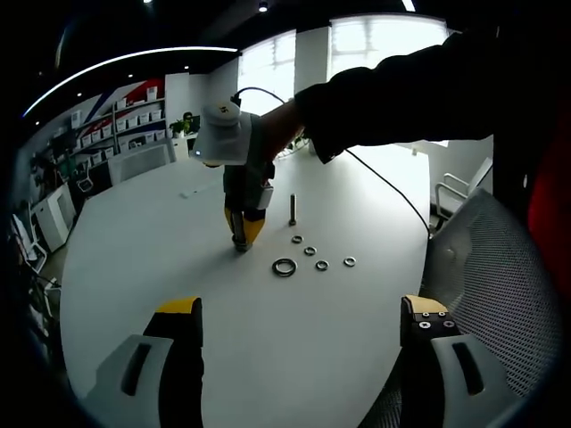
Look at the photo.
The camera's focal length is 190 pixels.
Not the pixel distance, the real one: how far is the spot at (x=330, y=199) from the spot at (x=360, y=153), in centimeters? 72.9 cm
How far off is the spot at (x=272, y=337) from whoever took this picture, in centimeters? 17.8 cm
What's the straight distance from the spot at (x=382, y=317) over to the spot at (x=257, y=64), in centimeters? 453.5 cm
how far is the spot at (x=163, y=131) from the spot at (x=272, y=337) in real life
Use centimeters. 535.9 cm
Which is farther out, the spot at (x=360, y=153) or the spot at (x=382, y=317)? The spot at (x=360, y=153)
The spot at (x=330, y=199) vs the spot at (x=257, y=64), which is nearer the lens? The spot at (x=330, y=199)
